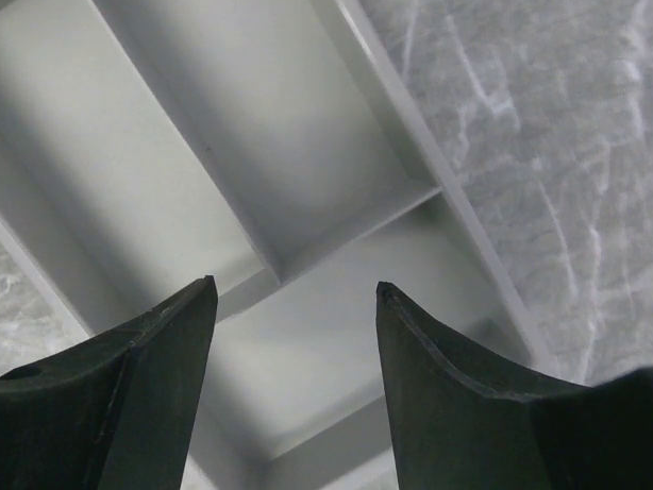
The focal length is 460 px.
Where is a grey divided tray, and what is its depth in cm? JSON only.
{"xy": [168, 123], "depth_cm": 18.3}
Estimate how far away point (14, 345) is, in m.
0.20
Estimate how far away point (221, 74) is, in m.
0.18
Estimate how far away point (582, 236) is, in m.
0.20
